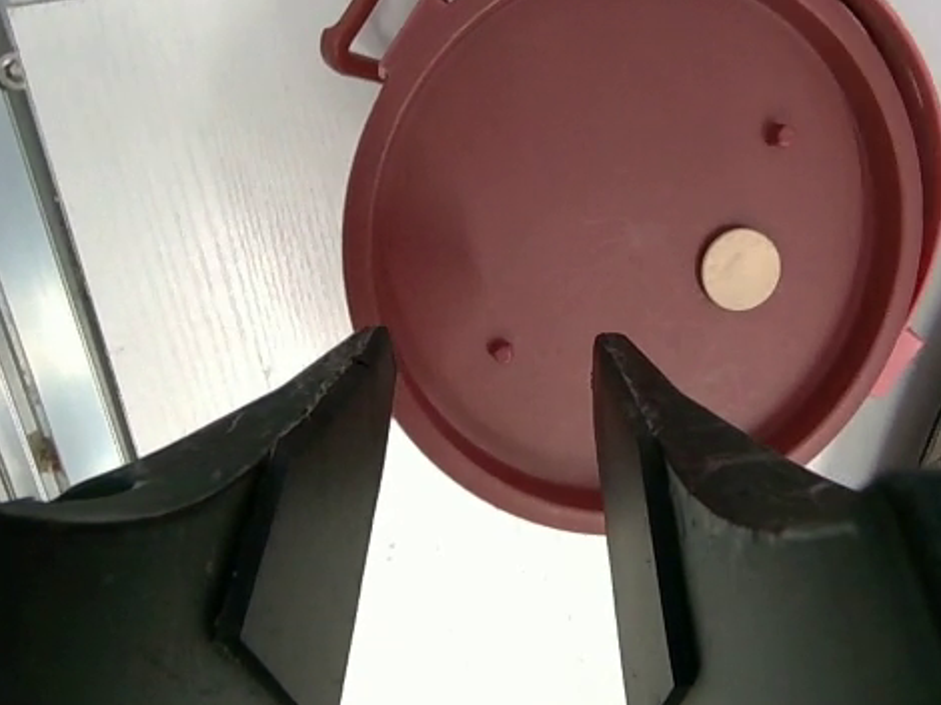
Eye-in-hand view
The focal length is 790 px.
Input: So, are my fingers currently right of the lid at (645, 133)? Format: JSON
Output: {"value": false}
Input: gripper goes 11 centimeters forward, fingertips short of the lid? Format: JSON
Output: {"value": false}
